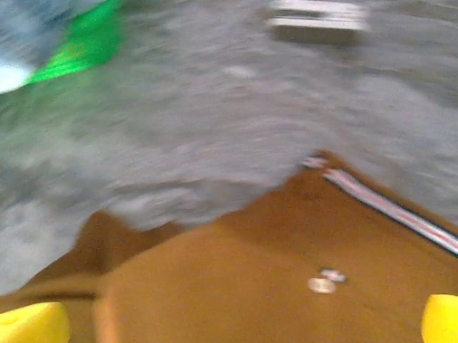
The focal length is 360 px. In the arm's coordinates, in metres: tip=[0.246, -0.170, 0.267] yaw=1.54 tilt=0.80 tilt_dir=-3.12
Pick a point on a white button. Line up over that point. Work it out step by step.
White button: pixel (319, 284)
Spot straight below the gripper: (257, 315)
Error right in the picture ~ 0.051 m
Error up in the picture ~ 0.025 m
Picture right, in the arm's axes = (cos(yaw), sin(yaw)) = (cos(1.54), sin(1.54)) = (0.031, 1.000)
Picture up, in the arm's axes = (-sin(yaw), cos(yaw)) = (-1.000, 0.031)
Move = error right * picture right + error up * picture up = 0.051 * (0.031, 1.000) + 0.025 * (-1.000, 0.031) = (-0.023, 0.052) m
Target = tip + move = (0.246, -0.170) + (-0.023, 0.052) = (0.223, -0.118) m
Distance to move = sqrt((-0.023)**2 + 0.052**2) = 0.057 m
Already lined up (within 0.02 m)? 0.057 >= 0.02, so no
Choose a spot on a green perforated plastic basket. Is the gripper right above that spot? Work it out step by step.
Green perforated plastic basket: pixel (93, 40)
Spot straight below the gripper: (257, 315)
Error right in the picture ~ -0.172 m
Error up in the picture ~ 0.279 m
Picture right, in the arm's axes = (cos(yaw), sin(yaw)) = (cos(1.54), sin(1.54)) = (0.031, 1.000)
Picture up, in the arm's axes = (-sin(yaw), cos(yaw)) = (-1.000, 0.031)
Move = error right * picture right + error up * picture up = -0.172 * (0.031, 1.000) + 0.279 * (-1.000, 0.031) = (-0.284, -0.163) m
Target = tip + move = (0.246, -0.170) + (-0.284, -0.163) = (-0.038, -0.333) m
Distance to move = sqrt((-0.284)**2 + (-0.163)**2) = 0.327 m
Lined up (within 0.02 m)? 0.327 >= 0.02, so no
